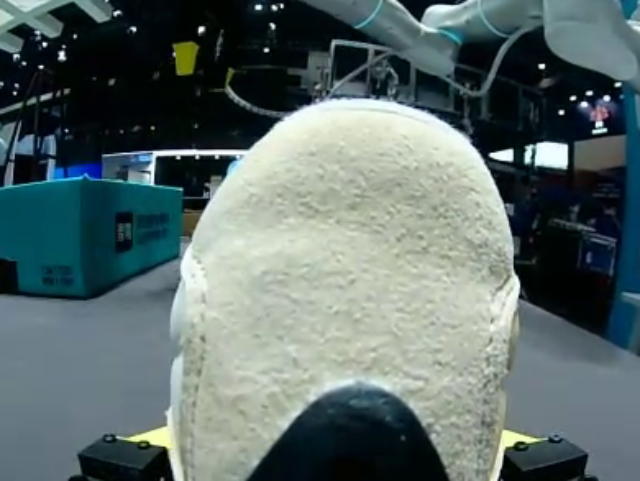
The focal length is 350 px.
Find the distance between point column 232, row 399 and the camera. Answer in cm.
~4.7 centimeters
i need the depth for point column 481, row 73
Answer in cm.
~225.3 centimeters
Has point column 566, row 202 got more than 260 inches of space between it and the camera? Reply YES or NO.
NO
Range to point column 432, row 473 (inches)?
~1.6 inches
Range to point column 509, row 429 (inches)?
~5.8 inches
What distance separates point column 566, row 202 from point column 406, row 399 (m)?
~3.610 meters
